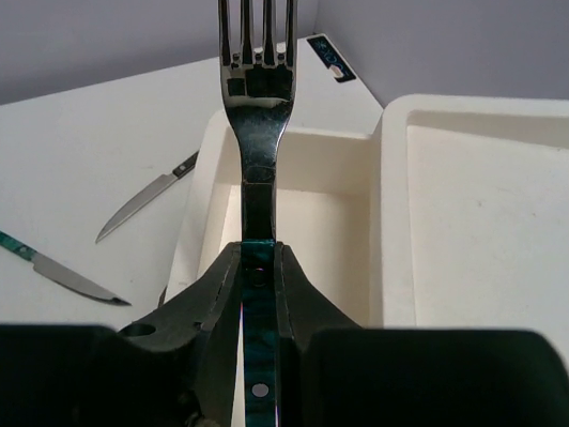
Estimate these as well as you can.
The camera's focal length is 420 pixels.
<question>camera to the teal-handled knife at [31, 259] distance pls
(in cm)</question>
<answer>43.6 cm</answer>
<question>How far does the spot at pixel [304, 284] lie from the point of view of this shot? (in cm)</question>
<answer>10.6 cm</answer>
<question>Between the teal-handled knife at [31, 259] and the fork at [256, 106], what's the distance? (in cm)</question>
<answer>41.1 cm</answer>
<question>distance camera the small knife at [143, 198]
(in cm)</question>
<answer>49.3 cm</answer>
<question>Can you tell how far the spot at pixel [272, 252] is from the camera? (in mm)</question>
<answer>131 mm</answer>
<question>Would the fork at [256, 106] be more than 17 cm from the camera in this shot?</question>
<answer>no</answer>
